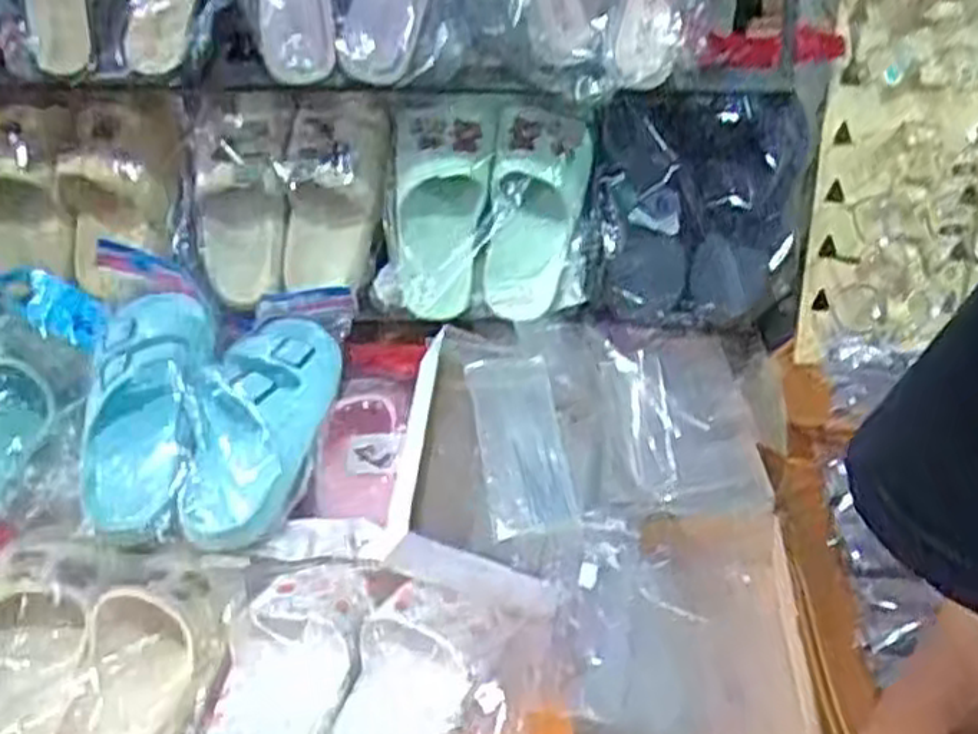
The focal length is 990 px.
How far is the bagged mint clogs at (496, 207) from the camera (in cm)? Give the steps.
Endpoints: (482, 94), (482, 314)
Actual size ≈ 21.2 cm
Apparent size = 314 − 94 = 220 px
Distance = focal length × actual size ÷ apparent size = 990 × 21.2 ÷ 220 = 95.4 cm
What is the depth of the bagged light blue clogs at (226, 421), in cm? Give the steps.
Endpoints: (87, 398), (335, 396)
Actual size ≈ 22.3 cm
Apparent size = √((335 − 87)² + (398 − 396)²) = 248 px
Distance = focal length × actual size ÷ apparent size = 990 × 22.3 ÷ 248 = 89.0 cm
